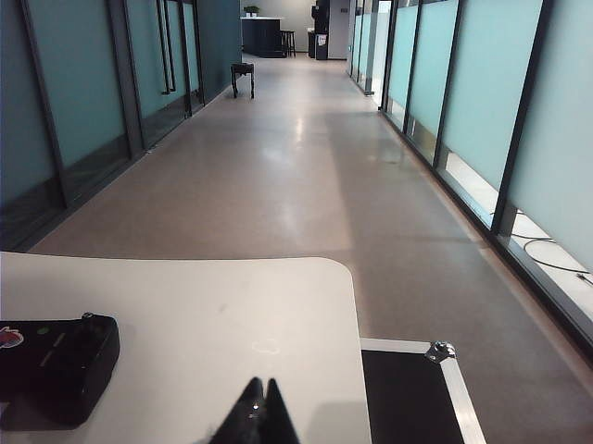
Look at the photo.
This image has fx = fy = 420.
Q: How far are the tips of the gripper jaws from the remote control at column 56, row 365, in meters? Roughly is fine.
A: 0.35 meters
